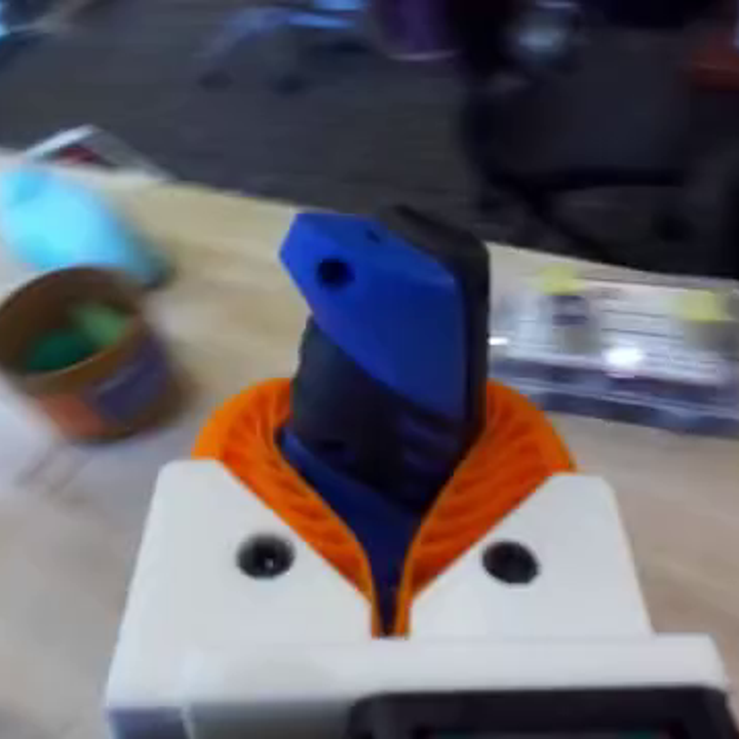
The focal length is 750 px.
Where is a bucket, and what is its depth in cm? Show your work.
Position in the image: (101, 397)
Endpoints: (24, 286), (155, 417)
Apparent size = √((155 − 24)² + (417 − 286)²) = 185 px
Physical size ≈ 15.1 cm
Distance = focal length × physical size ÷ apparent size = 750 × 15.1 ÷ 185 = 61.2 cm
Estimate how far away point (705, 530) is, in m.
0.509
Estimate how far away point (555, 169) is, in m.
1.285
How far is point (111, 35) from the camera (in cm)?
396.2
